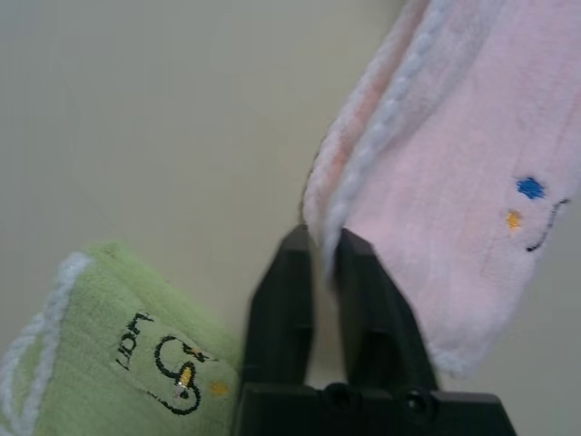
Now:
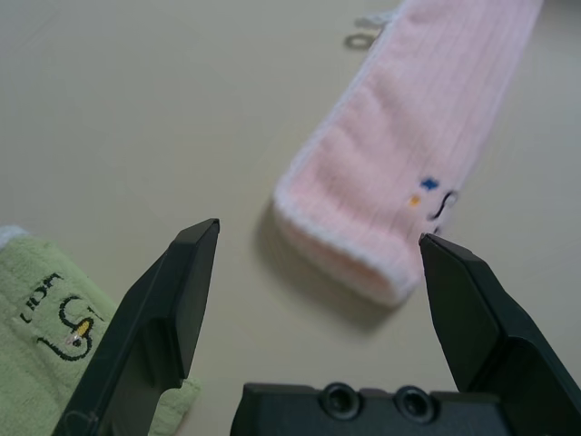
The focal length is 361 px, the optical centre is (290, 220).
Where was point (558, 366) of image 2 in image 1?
on the gripper
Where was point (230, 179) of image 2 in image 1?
[259, 190]
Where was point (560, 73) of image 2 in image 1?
out of view
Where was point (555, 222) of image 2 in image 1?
out of view
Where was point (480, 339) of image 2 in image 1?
on the gripper
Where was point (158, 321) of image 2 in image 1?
on the gripper
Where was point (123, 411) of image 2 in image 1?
on the gripper
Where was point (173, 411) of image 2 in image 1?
out of view
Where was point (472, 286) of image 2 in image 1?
on the gripper
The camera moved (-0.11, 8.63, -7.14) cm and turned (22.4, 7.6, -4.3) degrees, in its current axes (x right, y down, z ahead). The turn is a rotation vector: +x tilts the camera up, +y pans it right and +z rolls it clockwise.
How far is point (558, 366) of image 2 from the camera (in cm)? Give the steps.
Match in image 1: it moves with the camera, so can't triangulate
Depth ≈ 7.0 cm
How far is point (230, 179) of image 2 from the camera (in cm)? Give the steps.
Match in image 1: (259, 190)
Lens distortion: small
Without the rotation = (259, 190) rotated by (-22.4, -7.6, 4.3) degrees = (204, 331)
Parallax in y = 331 - 179 = 152 px
Pixels from centre = 331 - 220 = 111 px
Depth = (focal length × move down - pixels from centre × move ahead) / parallax = (361 × 8.63 - 111 × (-7.14)) / 152 = (3115.43 - (-792.54)) / 152 = 3907.97 / 152 = 25.7 cm
